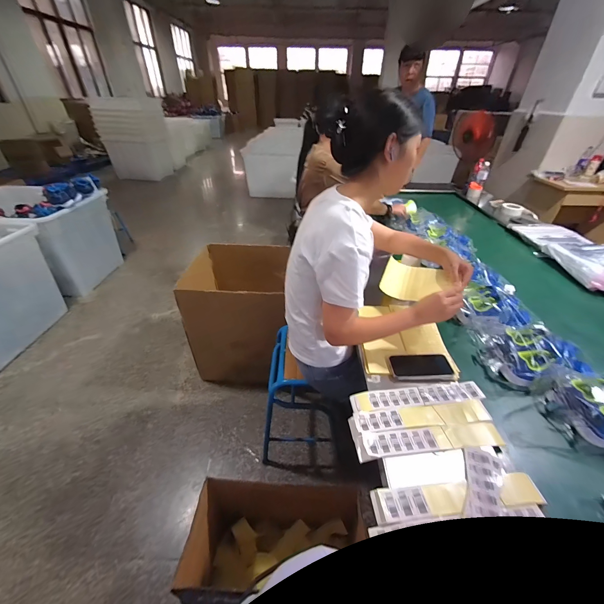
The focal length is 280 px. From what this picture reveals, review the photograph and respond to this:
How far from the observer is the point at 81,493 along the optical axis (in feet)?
3.635

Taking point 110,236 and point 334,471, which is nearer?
point 334,471

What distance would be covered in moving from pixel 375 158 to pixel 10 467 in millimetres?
1790

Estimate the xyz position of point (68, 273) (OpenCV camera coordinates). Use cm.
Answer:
(-160.1, -19.3, 193.2)

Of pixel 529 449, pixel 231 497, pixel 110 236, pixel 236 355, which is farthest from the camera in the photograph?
pixel 110 236

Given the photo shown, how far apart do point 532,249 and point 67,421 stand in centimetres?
236.2

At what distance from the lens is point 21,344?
1.628 meters

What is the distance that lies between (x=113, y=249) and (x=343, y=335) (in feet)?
7.607

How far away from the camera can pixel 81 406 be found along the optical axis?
1370mm

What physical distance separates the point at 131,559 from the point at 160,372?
30.58 inches

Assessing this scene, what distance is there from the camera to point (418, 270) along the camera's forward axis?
848 mm

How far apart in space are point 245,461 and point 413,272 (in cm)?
101.9

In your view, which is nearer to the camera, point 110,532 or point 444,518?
point 444,518

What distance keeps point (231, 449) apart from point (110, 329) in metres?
1.174

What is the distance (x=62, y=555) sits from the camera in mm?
937

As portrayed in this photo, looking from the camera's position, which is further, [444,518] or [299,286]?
[299,286]

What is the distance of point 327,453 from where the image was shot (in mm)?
1230

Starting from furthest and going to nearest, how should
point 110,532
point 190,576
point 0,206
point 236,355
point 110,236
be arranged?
point 110,236
point 0,206
point 236,355
point 110,532
point 190,576

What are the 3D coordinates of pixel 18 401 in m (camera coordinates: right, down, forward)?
(-1.468, 0.513, 1.455)

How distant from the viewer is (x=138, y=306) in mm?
1968

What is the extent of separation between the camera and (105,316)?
186.3 centimetres

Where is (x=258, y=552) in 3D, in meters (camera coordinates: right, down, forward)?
(-0.140, 0.798, 0.897)

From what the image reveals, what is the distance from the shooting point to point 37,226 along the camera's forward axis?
5.440 feet
